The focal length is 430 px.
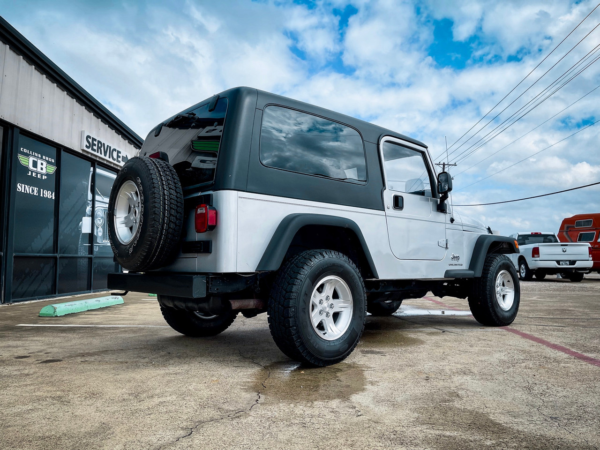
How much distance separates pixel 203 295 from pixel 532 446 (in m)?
2.13

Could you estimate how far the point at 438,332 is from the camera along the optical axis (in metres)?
5.20

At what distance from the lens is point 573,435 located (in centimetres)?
212

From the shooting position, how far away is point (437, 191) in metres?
5.02

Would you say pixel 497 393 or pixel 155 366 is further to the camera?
pixel 155 366

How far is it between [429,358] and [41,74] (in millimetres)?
8765

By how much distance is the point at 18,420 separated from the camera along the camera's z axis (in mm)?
2252

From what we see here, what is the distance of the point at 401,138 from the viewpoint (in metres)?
4.85

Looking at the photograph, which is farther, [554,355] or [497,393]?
[554,355]

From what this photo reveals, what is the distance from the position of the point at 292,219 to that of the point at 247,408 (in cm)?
146

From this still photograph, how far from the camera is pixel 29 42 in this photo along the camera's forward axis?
7.82 m

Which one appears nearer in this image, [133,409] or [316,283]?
[133,409]

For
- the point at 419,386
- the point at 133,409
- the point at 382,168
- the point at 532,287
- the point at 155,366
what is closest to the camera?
the point at 133,409

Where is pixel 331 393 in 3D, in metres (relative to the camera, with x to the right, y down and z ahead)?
(0.20, 1.09, 2.77)

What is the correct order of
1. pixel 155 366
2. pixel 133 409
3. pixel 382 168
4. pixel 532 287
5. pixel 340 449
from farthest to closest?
pixel 532 287 > pixel 382 168 > pixel 155 366 > pixel 133 409 > pixel 340 449

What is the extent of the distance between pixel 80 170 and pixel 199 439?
30.7ft

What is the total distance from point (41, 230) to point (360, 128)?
7129 mm

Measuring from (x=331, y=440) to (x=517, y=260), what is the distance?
56.3 ft

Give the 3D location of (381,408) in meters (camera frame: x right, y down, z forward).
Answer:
(0.47, 1.06, 2.50)

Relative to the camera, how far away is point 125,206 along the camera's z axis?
371cm

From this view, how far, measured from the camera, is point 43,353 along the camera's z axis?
3836 mm

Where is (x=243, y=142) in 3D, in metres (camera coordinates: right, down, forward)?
(-0.43, -0.64, 3.34)

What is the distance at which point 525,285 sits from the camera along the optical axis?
547 inches
